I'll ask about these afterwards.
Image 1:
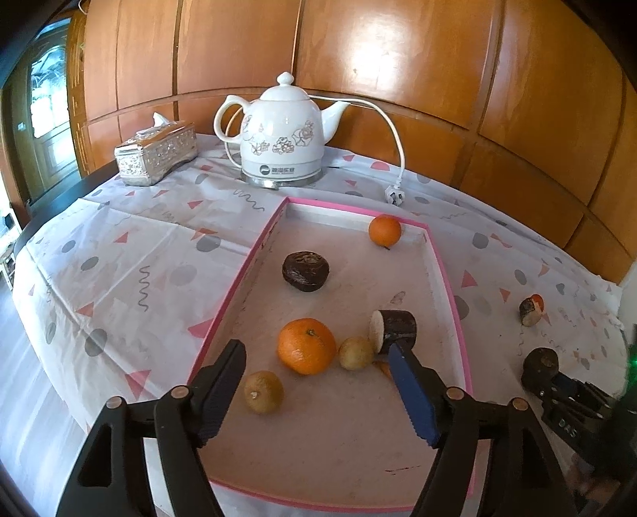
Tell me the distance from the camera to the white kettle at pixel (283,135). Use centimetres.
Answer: Somewhere near 32.5 cm.
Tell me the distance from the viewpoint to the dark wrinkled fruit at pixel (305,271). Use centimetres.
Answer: Estimated at 21.4 cm.
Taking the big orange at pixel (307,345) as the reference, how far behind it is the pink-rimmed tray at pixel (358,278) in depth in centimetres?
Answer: Roughly 9.4 cm farther from the camera.
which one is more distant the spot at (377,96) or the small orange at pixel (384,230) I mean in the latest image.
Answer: Probably the spot at (377,96).
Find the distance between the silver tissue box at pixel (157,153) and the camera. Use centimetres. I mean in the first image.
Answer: Close to 36.6 cm.
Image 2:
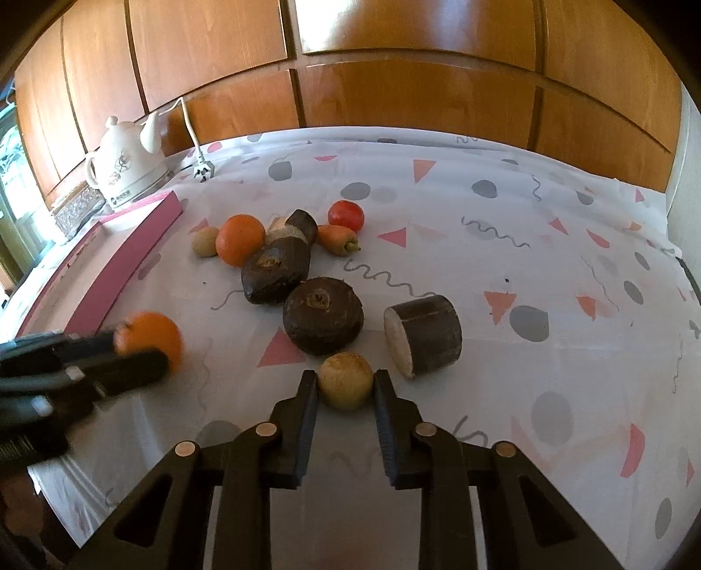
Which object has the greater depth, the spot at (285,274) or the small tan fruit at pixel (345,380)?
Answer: The spot at (285,274) sits farther back.
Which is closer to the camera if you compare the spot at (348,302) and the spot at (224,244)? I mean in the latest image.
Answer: The closer one is the spot at (348,302).
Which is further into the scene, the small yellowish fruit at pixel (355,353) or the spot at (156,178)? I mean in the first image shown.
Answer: The spot at (156,178).
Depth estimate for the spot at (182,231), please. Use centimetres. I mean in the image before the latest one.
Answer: Somewhere near 27.9 cm.
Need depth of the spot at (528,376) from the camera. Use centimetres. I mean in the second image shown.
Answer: The camera is 11.8 cm from the spot at (528,376).
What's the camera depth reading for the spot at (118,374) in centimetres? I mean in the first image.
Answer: About 14.0 cm.
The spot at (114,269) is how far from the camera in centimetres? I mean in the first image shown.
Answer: 22.3 cm from the camera.
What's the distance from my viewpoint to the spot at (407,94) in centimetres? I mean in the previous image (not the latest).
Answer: It's 35.3 cm away.
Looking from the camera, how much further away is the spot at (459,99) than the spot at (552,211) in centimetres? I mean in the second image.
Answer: Approximately 7.2 cm.
